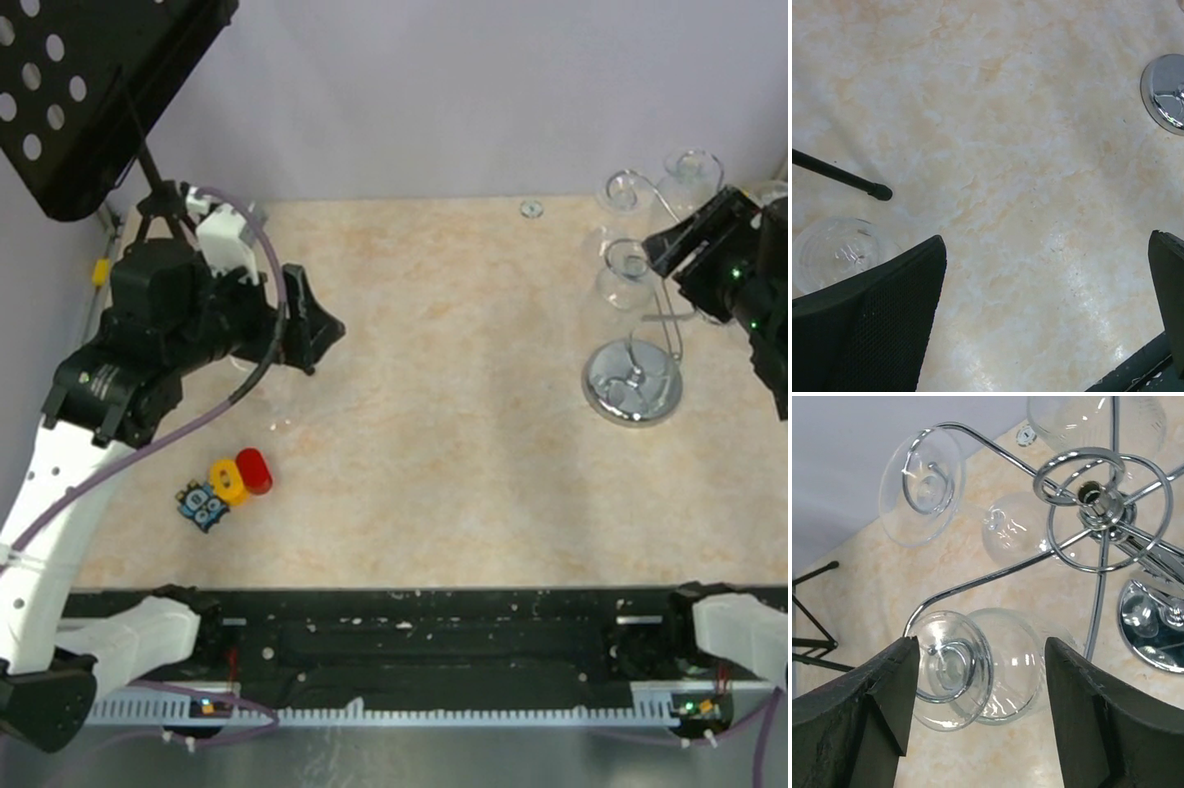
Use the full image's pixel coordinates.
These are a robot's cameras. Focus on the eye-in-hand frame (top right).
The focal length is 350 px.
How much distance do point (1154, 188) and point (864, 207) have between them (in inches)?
16.13

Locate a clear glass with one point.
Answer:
(835, 253)

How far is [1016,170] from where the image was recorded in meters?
0.491

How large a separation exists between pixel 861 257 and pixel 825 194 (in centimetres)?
8.5

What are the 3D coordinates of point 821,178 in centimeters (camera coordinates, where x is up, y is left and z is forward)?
(2.0, 19.3, 45.4)

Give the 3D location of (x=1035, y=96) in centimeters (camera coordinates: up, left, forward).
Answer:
(14.8, -7.2, 52.2)

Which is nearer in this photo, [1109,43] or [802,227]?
[802,227]

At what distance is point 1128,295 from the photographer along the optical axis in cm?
47.0

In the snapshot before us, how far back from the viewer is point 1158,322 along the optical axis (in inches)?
18.36

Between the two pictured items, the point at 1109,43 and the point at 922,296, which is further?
the point at 1109,43

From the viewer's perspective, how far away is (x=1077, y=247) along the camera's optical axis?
18.77 inches

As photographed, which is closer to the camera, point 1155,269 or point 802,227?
point 1155,269

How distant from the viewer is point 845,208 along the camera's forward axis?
45.0 cm

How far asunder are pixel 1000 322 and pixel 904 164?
232 millimetres

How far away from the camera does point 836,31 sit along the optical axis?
1.643ft

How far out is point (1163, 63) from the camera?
55.2 centimetres

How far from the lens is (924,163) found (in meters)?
0.475

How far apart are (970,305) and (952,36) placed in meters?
0.373
